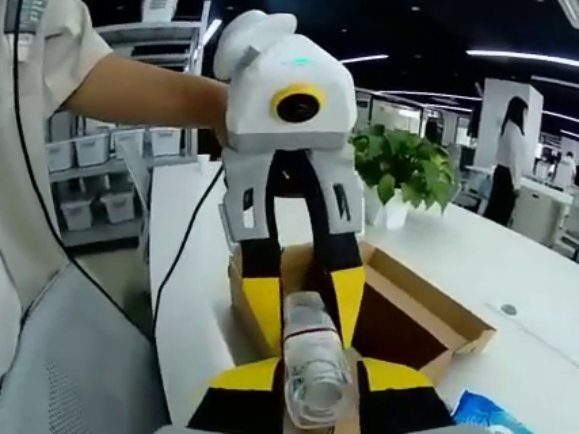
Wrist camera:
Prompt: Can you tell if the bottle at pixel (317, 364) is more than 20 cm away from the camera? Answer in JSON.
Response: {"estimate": false}

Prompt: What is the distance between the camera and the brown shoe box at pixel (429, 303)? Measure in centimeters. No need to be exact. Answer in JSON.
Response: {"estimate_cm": 43}

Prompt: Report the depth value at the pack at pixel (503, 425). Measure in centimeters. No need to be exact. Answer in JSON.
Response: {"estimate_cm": 18}

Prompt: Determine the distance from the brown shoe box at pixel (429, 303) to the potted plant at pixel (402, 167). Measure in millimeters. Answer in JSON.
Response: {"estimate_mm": 392}

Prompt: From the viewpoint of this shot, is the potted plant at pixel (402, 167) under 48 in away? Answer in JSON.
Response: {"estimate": true}

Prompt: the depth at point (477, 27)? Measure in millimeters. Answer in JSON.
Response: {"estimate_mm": 2525}

